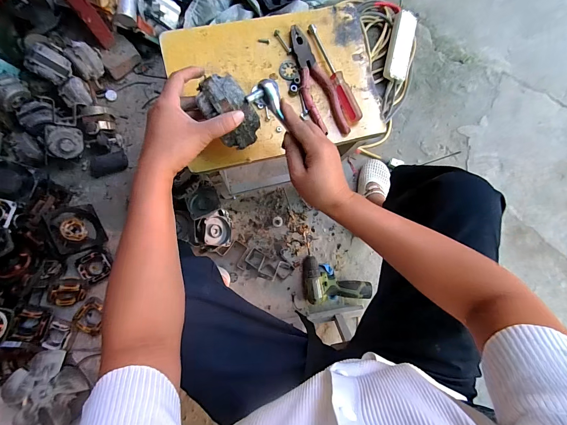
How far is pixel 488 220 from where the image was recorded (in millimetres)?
418

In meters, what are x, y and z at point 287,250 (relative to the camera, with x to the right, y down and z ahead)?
(0.011, 0.117, 0.881)

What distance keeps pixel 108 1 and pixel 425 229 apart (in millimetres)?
940

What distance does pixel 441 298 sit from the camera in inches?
13.27

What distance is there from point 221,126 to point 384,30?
905 mm

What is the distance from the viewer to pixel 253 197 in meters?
0.89

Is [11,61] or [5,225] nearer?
[5,225]

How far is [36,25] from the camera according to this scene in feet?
2.58

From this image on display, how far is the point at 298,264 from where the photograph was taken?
882 millimetres

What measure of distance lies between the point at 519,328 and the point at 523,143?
40.62 inches

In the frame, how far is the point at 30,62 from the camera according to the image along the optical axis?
2.284ft

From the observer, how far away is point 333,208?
0.37 meters

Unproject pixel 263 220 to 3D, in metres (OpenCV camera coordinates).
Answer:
(-0.060, 0.025, 0.888)

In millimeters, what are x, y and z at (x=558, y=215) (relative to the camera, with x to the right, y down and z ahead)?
(939, 9, 986)

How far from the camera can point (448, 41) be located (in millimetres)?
1062

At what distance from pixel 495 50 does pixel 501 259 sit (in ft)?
2.53

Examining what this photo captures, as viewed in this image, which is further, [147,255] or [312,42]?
[312,42]

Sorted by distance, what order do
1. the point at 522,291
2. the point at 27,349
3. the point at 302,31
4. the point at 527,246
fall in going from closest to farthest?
the point at 522,291, the point at 302,31, the point at 27,349, the point at 527,246

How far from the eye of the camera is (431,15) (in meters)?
1.07

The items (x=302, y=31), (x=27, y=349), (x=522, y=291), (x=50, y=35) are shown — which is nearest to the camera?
(x=522, y=291)

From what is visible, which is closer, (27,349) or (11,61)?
(27,349)

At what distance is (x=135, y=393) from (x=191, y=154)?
24.7cm

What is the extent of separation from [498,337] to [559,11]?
1493mm
